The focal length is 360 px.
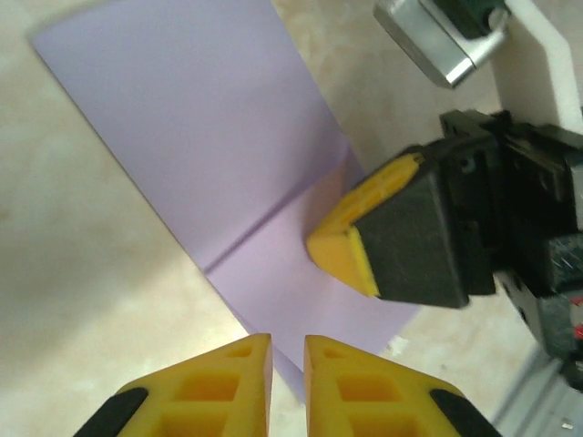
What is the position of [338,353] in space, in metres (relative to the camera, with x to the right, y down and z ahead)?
(0.012, 0.029, 0.079)

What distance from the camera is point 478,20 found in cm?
10.7

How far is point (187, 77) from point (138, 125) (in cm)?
2.9

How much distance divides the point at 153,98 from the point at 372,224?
9.9 cm

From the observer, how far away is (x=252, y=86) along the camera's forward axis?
16.2 cm

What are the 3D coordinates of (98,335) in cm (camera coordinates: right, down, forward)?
(-7.1, 4.3, 13.5)

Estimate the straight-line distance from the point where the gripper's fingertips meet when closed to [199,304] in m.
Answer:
0.070

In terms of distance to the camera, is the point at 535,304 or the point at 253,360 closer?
the point at 253,360

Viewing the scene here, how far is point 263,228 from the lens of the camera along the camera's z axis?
166 millimetres

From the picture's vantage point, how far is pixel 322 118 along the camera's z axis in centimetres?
17.9

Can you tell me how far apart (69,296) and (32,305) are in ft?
0.038

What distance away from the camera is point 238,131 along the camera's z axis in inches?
6.26

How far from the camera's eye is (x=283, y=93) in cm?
16.9

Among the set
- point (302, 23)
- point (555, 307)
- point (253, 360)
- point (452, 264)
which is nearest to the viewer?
point (253, 360)

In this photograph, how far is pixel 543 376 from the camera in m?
0.280

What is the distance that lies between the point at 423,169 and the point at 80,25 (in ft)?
0.448

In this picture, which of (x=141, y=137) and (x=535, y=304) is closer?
(x=535, y=304)

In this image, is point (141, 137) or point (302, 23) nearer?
point (141, 137)

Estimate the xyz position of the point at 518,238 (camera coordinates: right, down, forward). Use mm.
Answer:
(81, 6, 123)

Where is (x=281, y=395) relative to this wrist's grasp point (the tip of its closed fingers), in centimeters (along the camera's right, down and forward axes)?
(-0.3, 5.0, 7.8)

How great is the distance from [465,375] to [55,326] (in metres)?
0.239

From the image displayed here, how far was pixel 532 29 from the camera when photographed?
4.18 inches

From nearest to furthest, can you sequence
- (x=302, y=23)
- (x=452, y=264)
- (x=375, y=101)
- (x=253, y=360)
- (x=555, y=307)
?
(x=253, y=360)
(x=555, y=307)
(x=452, y=264)
(x=302, y=23)
(x=375, y=101)

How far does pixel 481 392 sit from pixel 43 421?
255mm

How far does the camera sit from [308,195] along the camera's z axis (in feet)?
0.580

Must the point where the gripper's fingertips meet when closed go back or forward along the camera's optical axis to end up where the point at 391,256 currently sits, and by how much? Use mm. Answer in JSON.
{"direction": "forward", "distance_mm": 46}

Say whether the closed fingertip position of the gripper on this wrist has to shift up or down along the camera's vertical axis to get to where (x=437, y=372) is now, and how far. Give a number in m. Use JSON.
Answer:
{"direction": "down", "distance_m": 0.061}
